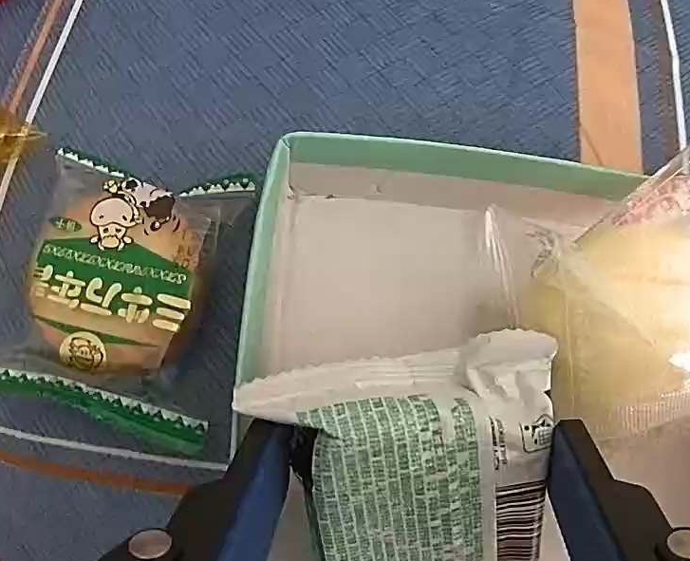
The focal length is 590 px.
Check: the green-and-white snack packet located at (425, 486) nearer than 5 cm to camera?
No.

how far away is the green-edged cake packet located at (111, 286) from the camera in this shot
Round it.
14 cm.

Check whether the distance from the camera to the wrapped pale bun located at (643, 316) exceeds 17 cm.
No.

